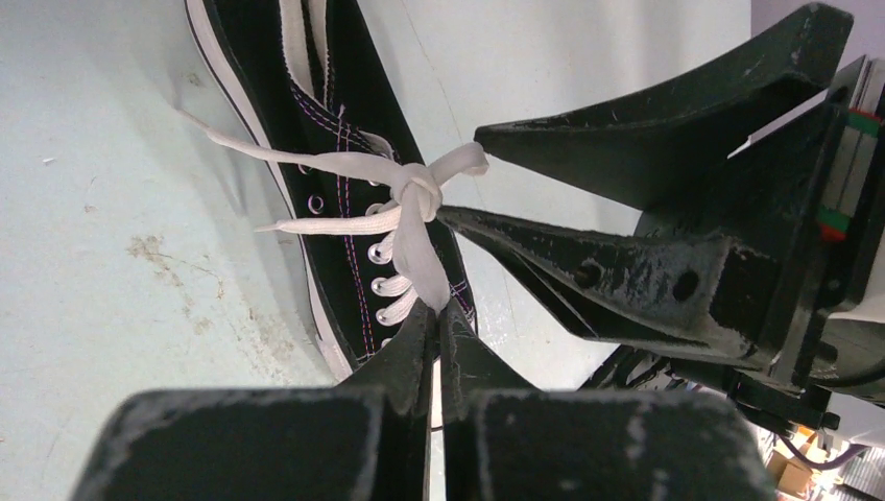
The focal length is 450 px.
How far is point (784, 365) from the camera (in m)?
0.10
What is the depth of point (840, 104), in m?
0.11
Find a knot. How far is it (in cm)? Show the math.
Pixel: (413, 183)
Opposite edges: (394, 173), (440, 205)
Span in pixels = √((440 - 394)² + (205 - 173)²) = 56 px
Real span ≈ 2.1 cm
Distance = focal length × real span / span in pixels = 450 × 2.1 / 56 = 16.9 cm
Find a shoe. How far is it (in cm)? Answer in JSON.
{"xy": [287, 49], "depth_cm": 15.2}
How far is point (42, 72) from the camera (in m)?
0.15
